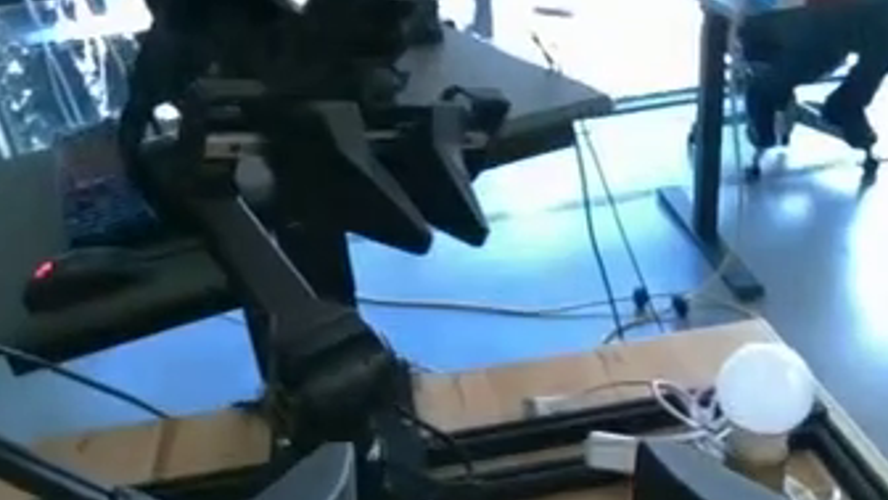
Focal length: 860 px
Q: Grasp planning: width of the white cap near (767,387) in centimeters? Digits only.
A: 6
